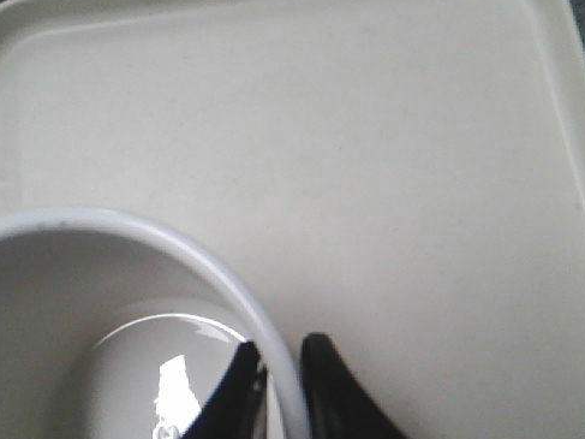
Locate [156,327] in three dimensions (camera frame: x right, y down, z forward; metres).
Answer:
(-0.042, 0.034, 0.183)

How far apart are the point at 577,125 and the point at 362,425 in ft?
0.56

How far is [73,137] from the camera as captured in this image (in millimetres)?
215

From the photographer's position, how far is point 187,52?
0.732 feet

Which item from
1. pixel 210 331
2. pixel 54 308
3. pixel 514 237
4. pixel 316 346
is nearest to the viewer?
pixel 316 346

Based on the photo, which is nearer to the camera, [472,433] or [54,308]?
[54,308]

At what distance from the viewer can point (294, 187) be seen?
0.691 feet

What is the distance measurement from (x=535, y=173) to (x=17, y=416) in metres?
0.18

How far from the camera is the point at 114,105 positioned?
21.8cm

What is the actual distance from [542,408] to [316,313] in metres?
0.08

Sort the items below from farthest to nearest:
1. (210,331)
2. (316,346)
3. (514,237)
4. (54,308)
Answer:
(514,237) → (210,331) → (54,308) → (316,346)

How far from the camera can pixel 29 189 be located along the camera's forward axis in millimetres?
211

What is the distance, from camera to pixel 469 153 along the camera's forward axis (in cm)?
21.3

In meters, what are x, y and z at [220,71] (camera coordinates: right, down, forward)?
(-0.027, -0.055, 0.221)

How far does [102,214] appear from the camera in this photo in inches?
4.43

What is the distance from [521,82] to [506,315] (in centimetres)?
8.5

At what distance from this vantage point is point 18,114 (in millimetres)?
217

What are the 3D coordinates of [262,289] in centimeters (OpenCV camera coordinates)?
(-1.0, 2.4, 20.2)

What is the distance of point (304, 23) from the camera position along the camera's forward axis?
226 mm

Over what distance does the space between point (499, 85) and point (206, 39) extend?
11.0 cm

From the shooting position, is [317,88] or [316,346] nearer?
[316,346]

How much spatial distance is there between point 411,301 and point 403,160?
5.0 cm

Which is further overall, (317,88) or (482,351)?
(317,88)
